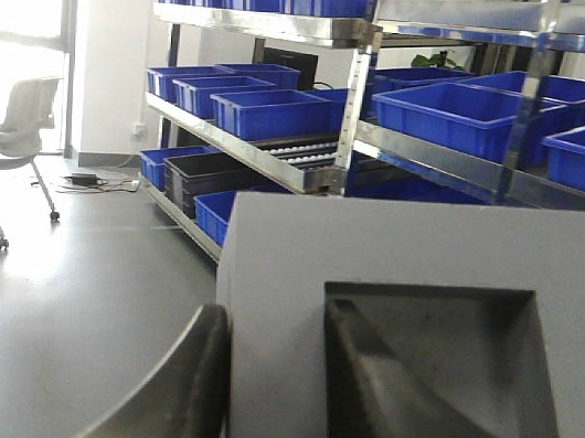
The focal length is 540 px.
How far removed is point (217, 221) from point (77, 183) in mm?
1716

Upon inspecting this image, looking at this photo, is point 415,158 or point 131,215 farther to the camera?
point 131,215

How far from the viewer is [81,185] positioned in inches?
148.83

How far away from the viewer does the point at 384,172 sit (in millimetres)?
2154

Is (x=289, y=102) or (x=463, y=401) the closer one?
(x=463, y=401)

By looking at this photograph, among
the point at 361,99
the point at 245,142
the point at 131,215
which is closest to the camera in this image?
the point at 361,99

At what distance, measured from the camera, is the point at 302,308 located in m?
0.110

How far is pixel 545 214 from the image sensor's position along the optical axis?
129mm

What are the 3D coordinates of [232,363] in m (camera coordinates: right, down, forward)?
(-0.011, 0.027, 0.104)

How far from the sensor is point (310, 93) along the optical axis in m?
2.728

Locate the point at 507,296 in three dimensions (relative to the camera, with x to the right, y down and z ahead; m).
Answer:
(0.048, 0.017, 0.126)

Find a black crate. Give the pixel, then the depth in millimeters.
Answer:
[206, 170], 3022 millimeters

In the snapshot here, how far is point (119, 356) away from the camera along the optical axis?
2.008 m

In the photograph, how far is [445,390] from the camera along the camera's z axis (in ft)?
0.421

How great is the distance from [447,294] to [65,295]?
8.098ft

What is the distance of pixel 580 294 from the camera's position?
123mm

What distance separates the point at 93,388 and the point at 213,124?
1.321 m

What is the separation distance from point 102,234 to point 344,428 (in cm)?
311.7
